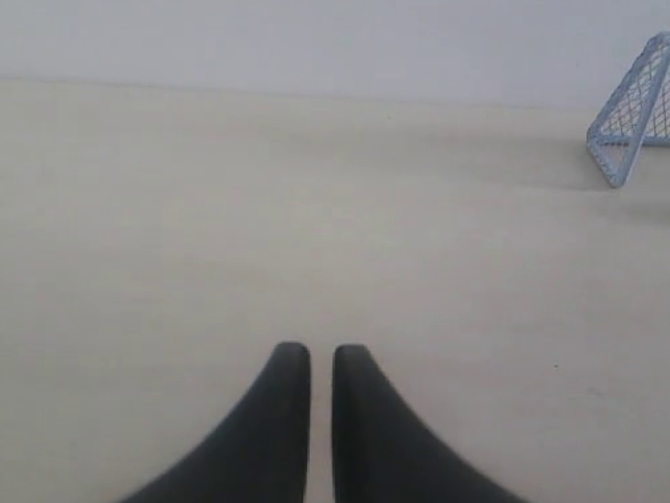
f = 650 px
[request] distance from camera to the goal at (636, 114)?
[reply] about 0.543 metres
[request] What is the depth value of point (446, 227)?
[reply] about 0.481 metres
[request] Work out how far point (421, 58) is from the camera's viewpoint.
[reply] about 0.660 metres
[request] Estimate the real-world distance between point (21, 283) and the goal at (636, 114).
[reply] about 0.484 metres
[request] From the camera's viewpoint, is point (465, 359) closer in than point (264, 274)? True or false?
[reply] true
